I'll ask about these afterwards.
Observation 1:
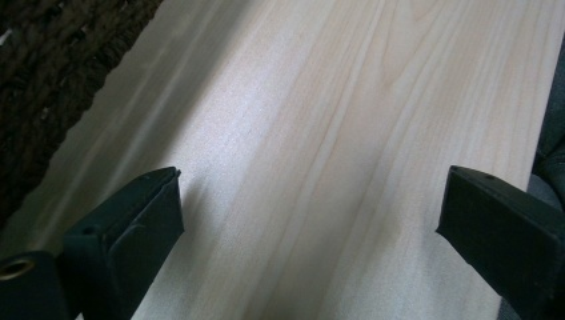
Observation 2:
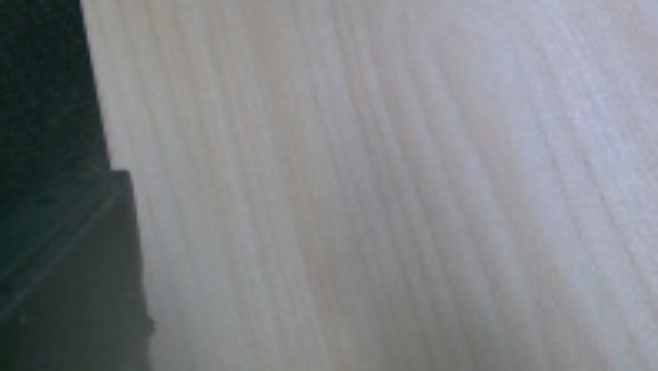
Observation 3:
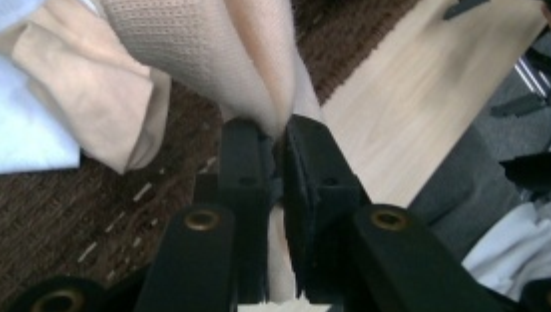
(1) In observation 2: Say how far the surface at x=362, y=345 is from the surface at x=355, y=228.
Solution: about 2.1 centimetres
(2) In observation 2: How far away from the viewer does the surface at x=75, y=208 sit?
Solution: about 8.5 centimetres
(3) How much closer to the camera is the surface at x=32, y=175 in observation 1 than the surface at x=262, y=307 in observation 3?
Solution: 25.3 centimetres
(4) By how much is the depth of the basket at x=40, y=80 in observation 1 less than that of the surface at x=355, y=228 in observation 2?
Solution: 4.6 centimetres
